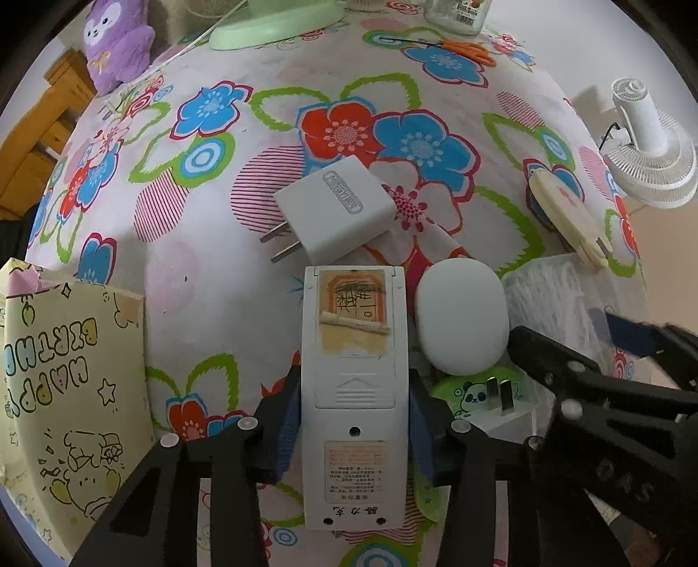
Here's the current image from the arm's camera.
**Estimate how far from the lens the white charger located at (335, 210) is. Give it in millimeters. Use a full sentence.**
In this image, the depth of the white charger located at (335, 210) is roughly 113mm.

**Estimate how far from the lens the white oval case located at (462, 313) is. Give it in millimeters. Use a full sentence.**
In this image, the depth of the white oval case located at (462, 313) is roughly 115mm.

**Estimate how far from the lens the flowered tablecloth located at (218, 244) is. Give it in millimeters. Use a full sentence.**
In this image, the depth of the flowered tablecloth located at (218, 244) is roughly 135mm.

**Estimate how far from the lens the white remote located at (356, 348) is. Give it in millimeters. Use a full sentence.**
In this image, the depth of the white remote located at (356, 348) is roughly 107mm.

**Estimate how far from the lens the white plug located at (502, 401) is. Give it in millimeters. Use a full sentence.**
In this image, the depth of the white plug located at (502, 401) is roughly 109mm.

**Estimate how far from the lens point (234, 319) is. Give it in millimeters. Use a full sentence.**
In this image, the depth of point (234, 319) is roughly 129mm.

